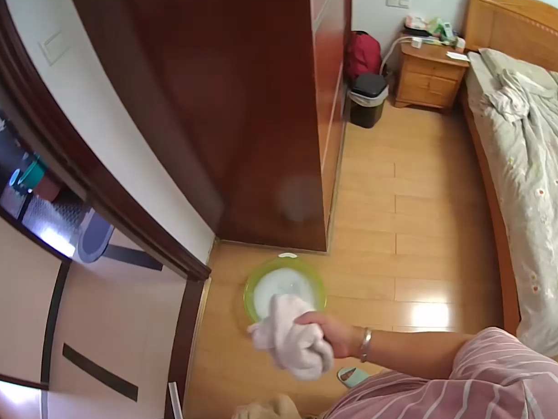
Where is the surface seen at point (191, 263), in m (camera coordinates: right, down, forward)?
(-0.407, 0.239, 1.230)

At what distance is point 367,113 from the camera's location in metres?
1.715

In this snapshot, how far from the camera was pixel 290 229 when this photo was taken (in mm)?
1336

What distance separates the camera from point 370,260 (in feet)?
4.185

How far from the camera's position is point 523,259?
760 mm

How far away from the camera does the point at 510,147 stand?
36.66 inches

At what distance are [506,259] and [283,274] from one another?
100.5 centimetres

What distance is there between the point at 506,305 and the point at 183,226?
54.79 inches

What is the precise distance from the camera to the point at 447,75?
1.463m

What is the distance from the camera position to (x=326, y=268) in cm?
126.2

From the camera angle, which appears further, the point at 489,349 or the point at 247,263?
the point at 247,263

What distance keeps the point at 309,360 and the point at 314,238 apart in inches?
36.87

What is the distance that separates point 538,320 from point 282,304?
36.45 inches

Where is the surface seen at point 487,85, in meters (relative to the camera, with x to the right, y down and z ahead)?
(1.194, -0.776, 1.215)

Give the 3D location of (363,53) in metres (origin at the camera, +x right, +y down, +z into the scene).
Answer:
(0.556, -1.144, 1.748)

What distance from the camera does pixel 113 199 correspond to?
0.786m

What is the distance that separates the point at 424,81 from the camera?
61.59 inches

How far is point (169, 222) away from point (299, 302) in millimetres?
722

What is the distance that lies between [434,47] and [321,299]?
1716mm
